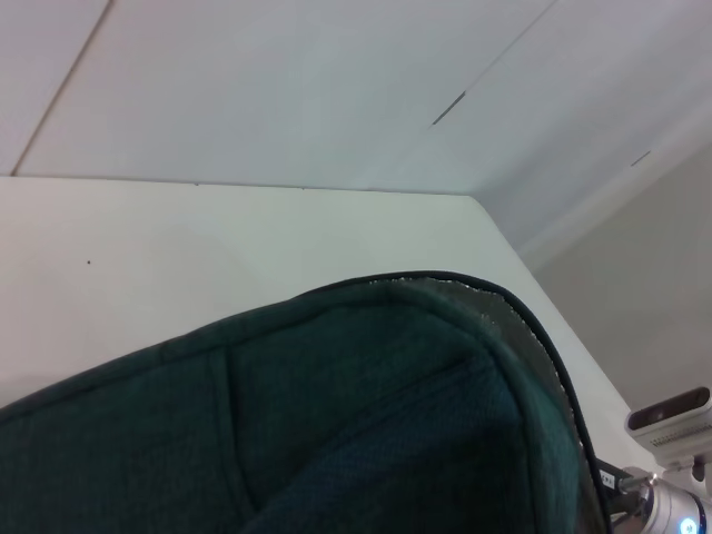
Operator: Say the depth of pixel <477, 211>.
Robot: Looking through the camera, pixel <477, 211> is about 92.5 centimeters away.
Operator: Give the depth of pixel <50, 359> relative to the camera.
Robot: From where the picture was taken, pixel <50, 359> is about 36.8 centimeters away.
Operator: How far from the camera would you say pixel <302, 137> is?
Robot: Along the camera's viewing axis, pixel <302, 137> is 55.4 centimeters out.
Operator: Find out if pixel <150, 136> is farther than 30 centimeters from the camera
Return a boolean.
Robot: True
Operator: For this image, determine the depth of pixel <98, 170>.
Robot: The distance between the lens and pixel <98, 170> is 46.0 centimeters.
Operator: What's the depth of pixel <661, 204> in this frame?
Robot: The z-distance from the camera to pixel <661, 204> is 135.1 centimeters.
